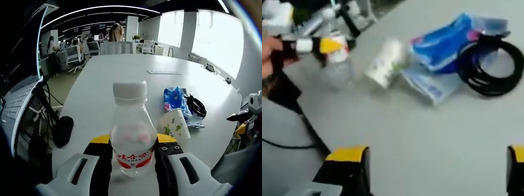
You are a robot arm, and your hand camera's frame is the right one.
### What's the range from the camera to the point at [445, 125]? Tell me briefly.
The point at [445, 125] is at a depth of 21.2 cm.

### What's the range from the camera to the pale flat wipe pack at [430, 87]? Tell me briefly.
The pale flat wipe pack at [430, 87] is at a depth of 24.8 cm.

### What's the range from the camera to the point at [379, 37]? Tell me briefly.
The point at [379, 37] is at a depth of 51.8 cm.

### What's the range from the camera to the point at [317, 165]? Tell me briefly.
The point at [317, 165] is at a depth of 28.6 cm.

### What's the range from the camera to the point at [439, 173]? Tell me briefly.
The point at [439, 173] is at a depth of 17.6 cm.

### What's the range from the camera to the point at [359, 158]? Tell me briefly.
The point at [359, 158] is at a depth of 9.8 cm.

